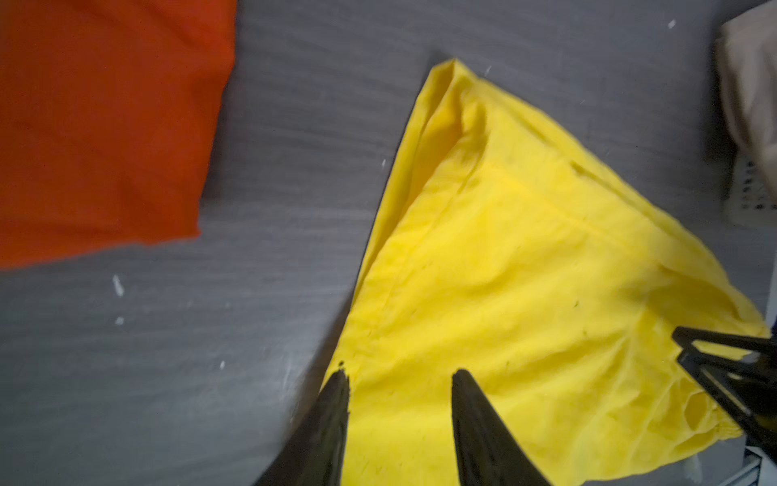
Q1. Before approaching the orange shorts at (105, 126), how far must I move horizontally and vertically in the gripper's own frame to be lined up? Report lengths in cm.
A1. left 10.7 / up 7.6

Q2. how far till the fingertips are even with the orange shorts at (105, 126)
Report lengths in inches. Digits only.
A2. 1.8

